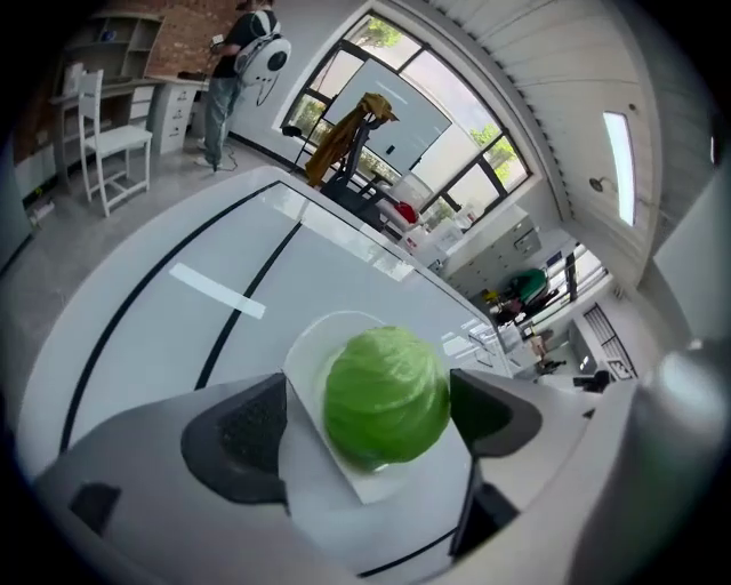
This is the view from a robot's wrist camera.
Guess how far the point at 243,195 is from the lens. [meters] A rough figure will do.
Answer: 0.19
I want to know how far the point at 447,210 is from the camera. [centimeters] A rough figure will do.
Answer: 272
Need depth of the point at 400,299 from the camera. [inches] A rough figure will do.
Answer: 11
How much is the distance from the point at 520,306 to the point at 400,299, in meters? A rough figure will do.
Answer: 4.21
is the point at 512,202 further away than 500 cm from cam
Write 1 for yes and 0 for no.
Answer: 0
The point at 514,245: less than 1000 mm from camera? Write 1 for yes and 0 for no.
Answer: 0
